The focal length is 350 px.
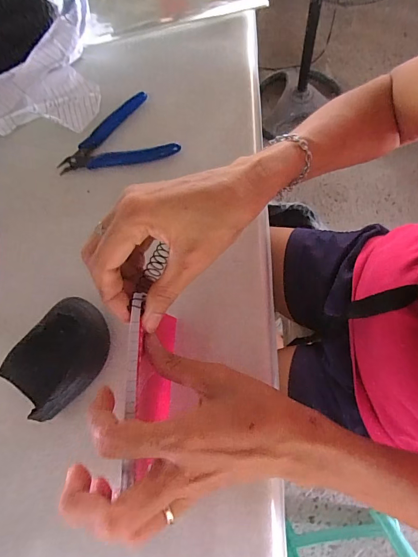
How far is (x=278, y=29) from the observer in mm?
1347

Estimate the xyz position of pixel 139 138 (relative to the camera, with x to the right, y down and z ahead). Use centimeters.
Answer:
(-6.7, -15.2, 38.3)

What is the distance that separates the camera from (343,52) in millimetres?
1274

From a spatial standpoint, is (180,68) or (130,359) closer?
(130,359)

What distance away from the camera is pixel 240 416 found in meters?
0.228

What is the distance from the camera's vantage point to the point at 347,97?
307 mm

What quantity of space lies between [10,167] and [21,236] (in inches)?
2.93

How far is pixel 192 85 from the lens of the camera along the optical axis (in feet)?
1.312

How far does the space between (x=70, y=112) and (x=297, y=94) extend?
1099 mm

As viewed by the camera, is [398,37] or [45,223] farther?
[398,37]

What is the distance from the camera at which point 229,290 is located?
32.4cm

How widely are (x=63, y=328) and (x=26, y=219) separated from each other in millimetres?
140

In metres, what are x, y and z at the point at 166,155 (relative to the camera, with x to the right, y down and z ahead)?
(-0.038, -0.133, 0.375)

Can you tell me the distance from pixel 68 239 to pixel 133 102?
167 millimetres

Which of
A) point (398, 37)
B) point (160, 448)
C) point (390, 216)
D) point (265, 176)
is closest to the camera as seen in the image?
point (160, 448)

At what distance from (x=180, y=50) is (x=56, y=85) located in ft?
0.481

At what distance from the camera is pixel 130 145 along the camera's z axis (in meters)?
0.381

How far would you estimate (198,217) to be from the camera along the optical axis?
0.231 meters

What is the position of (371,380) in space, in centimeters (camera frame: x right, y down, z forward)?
(19.4, 11.6, 38.8)

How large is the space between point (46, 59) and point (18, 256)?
215 millimetres

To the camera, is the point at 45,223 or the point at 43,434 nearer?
the point at 43,434

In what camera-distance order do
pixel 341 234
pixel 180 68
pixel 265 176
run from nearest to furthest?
pixel 265 176 < pixel 180 68 < pixel 341 234

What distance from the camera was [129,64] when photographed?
424 mm
